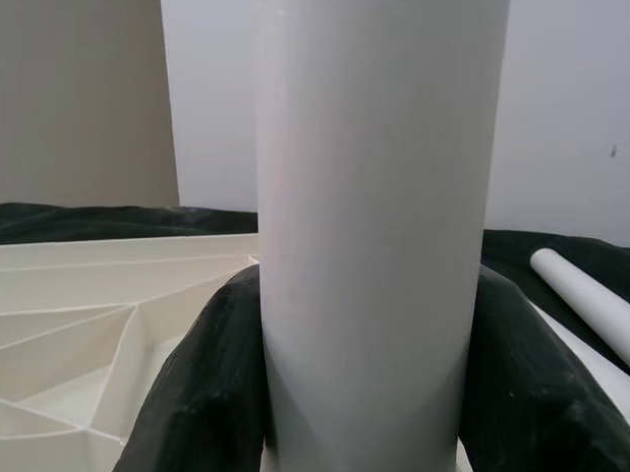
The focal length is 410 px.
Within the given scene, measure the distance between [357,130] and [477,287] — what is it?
3.6 centimetres

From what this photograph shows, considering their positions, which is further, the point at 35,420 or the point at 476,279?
the point at 35,420

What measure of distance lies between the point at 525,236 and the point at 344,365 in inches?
17.41

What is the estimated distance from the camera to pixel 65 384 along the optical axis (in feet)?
0.78

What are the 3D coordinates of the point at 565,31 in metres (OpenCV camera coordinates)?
(0.243, -0.199, 0.394)

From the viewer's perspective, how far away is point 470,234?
2.46 inches

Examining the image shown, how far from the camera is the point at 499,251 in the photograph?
1.477 ft

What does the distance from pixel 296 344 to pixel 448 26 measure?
0.165ft

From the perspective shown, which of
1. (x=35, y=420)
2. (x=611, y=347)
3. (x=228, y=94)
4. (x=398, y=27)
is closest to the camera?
(x=398, y=27)

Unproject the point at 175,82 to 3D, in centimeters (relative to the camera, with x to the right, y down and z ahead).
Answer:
(-17.6, -19.3, 51.3)

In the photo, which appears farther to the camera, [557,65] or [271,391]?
[557,65]

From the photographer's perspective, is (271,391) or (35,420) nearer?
(271,391)

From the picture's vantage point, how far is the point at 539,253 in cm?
42.2

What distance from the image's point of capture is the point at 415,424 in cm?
6.5

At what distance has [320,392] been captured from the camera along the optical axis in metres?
0.06

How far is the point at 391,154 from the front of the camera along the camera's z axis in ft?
0.18

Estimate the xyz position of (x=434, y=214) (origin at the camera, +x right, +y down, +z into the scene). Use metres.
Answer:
(0.017, -0.003, 0.058)

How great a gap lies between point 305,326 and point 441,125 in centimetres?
3.5

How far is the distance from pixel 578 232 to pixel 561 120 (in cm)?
11.8

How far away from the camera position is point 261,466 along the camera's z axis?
0.07 m

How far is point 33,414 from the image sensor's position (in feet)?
0.63

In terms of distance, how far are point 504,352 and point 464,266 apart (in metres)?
0.01

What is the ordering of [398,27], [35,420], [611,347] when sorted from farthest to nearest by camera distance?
[611,347]
[35,420]
[398,27]
